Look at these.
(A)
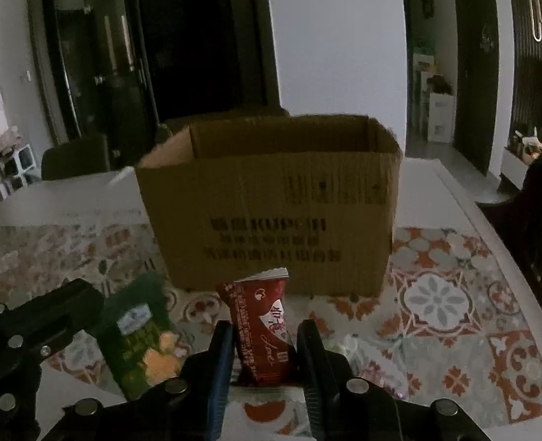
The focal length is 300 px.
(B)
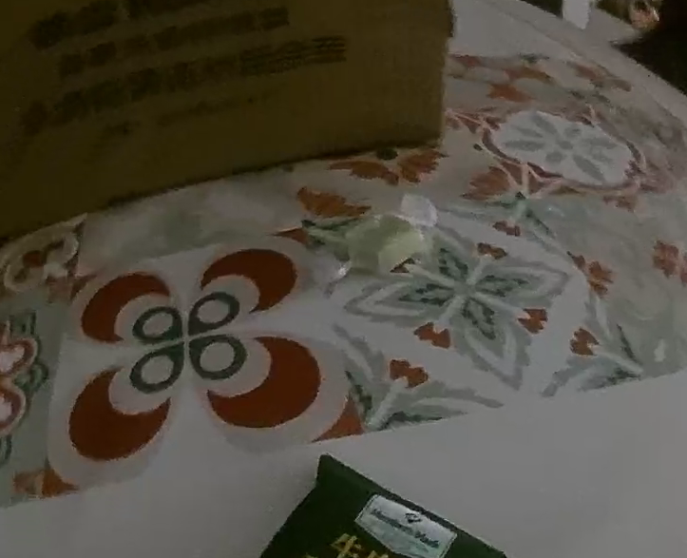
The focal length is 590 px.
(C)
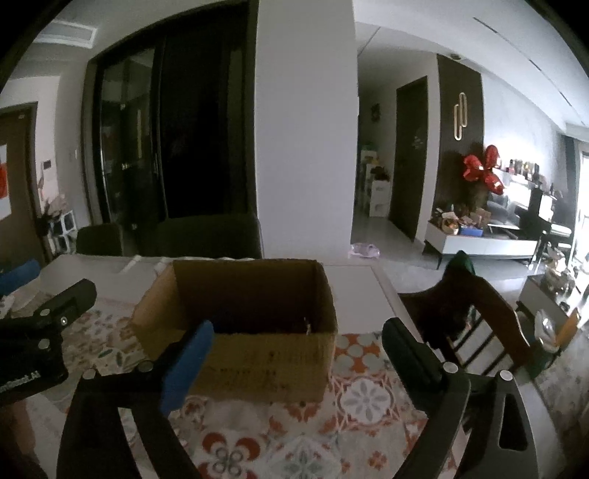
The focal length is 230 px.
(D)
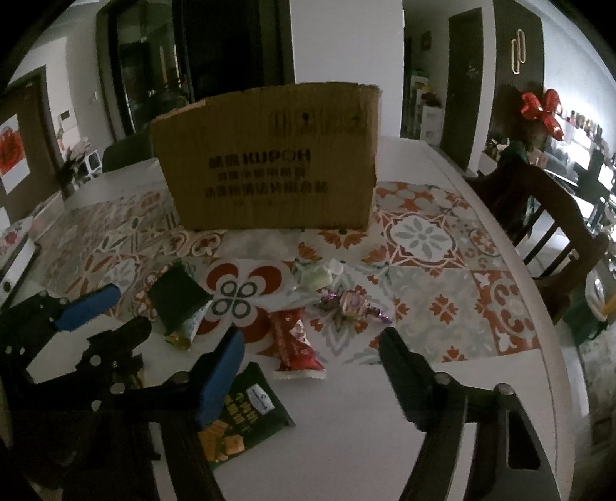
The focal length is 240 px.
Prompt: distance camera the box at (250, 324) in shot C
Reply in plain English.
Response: The camera sees the box at (250, 324) in shot C at a depth of 37.3 cm.

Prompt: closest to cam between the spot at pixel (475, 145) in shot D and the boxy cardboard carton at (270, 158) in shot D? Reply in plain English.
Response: Comparing the spot at pixel (475, 145) in shot D and the boxy cardboard carton at (270, 158) in shot D, the smaller distance from the camera belongs to the boxy cardboard carton at (270, 158) in shot D.

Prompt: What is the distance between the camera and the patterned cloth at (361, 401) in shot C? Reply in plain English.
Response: In camera coordinates, the patterned cloth at (361, 401) in shot C has a depth of 26.3 cm.

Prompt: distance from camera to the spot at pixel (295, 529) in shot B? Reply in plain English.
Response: The distance from the camera to the spot at pixel (295, 529) in shot B is 11.5 cm.

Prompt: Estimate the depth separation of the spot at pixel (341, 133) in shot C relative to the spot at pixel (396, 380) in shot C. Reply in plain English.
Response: The extra depth of the spot at pixel (341, 133) in shot C over the spot at pixel (396, 380) in shot C is 87.2 cm.

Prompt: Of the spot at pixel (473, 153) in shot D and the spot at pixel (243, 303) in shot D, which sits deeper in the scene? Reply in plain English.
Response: Out of the spot at pixel (473, 153) in shot D and the spot at pixel (243, 303) in shot D, the one further from the camera is the spot at pixel (473, 153) in shot D.

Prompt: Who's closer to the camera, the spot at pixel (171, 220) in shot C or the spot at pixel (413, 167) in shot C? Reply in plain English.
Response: Between the spot at pixel (171, 220) in shot C and the spot at pixel (413, 167) in shot C, the one closer to the camera is the spot at pixel (171, 220) in shot C.

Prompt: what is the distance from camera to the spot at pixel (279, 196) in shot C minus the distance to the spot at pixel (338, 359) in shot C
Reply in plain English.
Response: The additional distance from the camera to the spot at pixel (279, 196) in shot C, beyond the spot at pixel (338, 359) in shot C, is 98.7 cm.

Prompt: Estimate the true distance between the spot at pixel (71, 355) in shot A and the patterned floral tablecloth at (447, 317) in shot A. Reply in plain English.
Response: A straight line from the spot at pixel (71, 355) in shot A to the patterned floral tablecloth at (447, 317) in shot A would be 39.1 cm long.

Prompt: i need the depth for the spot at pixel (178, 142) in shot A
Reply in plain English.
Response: Along the camera's viewing axis, the spot at pixel (178, 142) in shot A is 33.9 cm out.

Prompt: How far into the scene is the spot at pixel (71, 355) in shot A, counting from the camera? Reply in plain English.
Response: Seen from the camera, the spot at pixel (71, 355) in shot A lies at a depth of 24.6 cm.

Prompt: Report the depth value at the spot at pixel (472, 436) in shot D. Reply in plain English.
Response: The spot at pixel (472, 436) in shot D lies at roughly 10.2 cm from the camera.

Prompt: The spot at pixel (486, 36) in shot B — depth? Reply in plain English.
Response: In camera coordinates, the spot at pixel (486, 36) in shot B has a depth of 42.2 cm.

